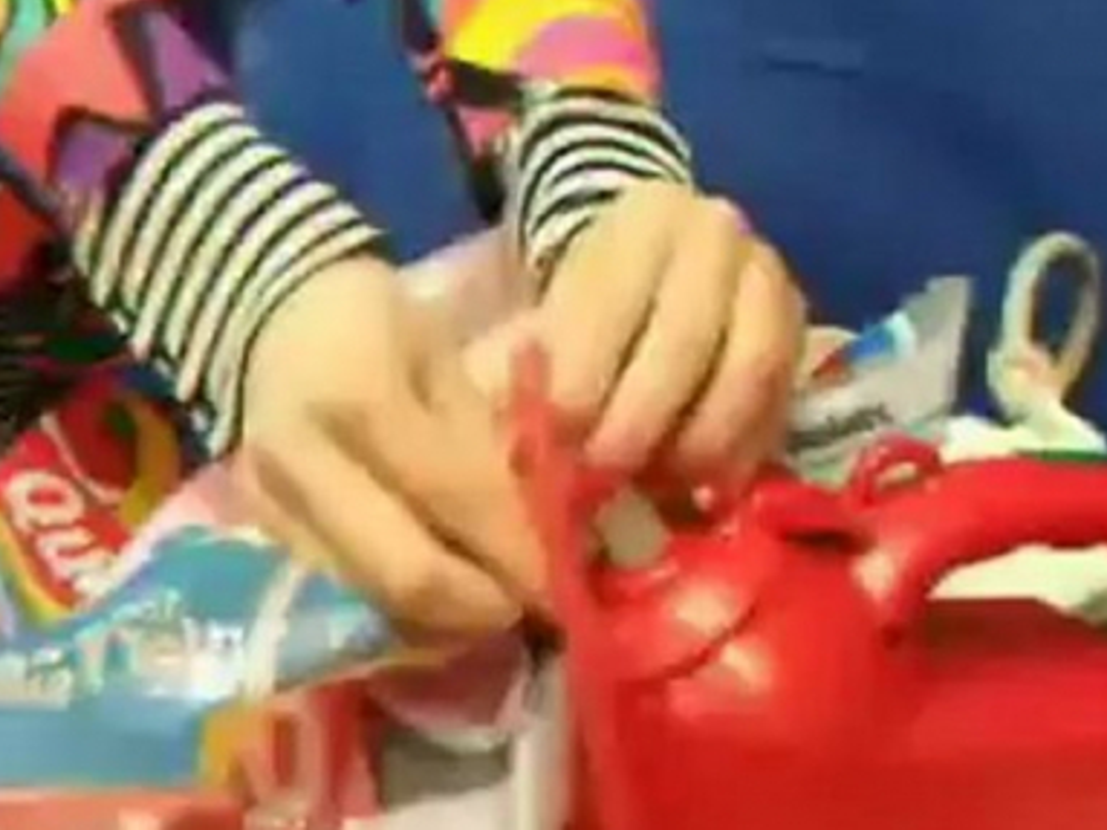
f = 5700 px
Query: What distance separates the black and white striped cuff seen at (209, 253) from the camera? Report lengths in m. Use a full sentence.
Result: The range from the camera to the black and white striped cuff seen at (209, 253) is 1.72 metres.
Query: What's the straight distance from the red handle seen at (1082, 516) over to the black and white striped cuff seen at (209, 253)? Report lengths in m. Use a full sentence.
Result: The red handle seen at (1082, 516) and the black and white striped cuff seen at (209, 253) are 0.29 metres apart.
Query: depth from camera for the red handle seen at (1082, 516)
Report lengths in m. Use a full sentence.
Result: The estimated depth of the red handle seen at (1082, 516) from the camera is 1.58 metres.
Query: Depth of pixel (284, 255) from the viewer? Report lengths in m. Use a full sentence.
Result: The image puts pixel (284, 255) at a depth of 1.69 metres.
